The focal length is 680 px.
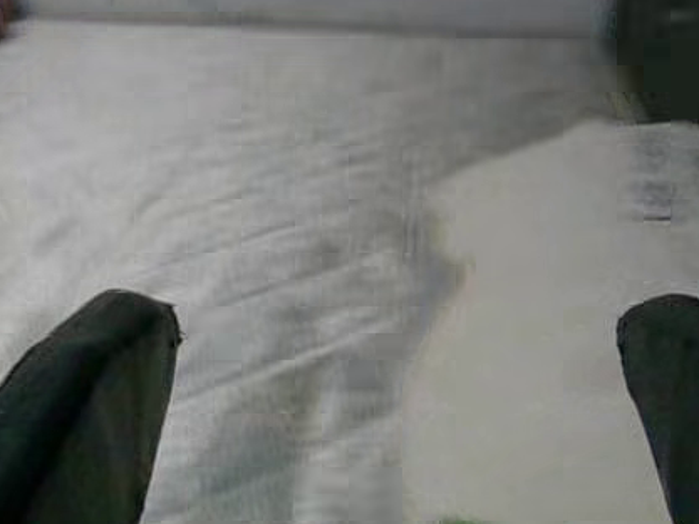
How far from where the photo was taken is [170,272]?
0.714 meters

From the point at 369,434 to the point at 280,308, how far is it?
175 millimetres

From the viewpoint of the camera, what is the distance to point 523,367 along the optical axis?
1.230ft

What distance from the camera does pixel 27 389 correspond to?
6.9 centimetres

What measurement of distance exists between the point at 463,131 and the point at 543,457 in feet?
2.338

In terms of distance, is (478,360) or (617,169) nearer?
(478,360)

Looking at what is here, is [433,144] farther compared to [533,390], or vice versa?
[433,144]

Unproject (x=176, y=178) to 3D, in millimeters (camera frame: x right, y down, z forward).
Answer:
(-224, -108, 885)

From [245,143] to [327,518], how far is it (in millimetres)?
614

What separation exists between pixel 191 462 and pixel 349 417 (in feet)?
0.422

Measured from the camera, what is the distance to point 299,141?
0.968 meters

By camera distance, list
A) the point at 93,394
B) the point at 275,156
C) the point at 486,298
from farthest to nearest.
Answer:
the point at 275,156 > the point at 486,298 > the point at 93,394

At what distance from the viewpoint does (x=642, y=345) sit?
0.327 ft

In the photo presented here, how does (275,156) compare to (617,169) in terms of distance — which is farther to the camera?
(275,156)

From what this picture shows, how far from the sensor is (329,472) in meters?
0.511

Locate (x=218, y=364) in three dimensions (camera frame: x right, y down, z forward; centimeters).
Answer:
(-11.5, 9.1, 60.1)

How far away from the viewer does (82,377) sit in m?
0.072

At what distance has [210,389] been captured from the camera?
576 mm

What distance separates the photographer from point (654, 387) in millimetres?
96

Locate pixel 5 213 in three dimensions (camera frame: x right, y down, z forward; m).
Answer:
(-0.415, -0.059, 0.822)

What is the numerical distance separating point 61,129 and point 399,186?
0.528m

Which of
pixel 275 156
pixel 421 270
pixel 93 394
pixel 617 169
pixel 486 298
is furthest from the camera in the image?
pixel 275 156
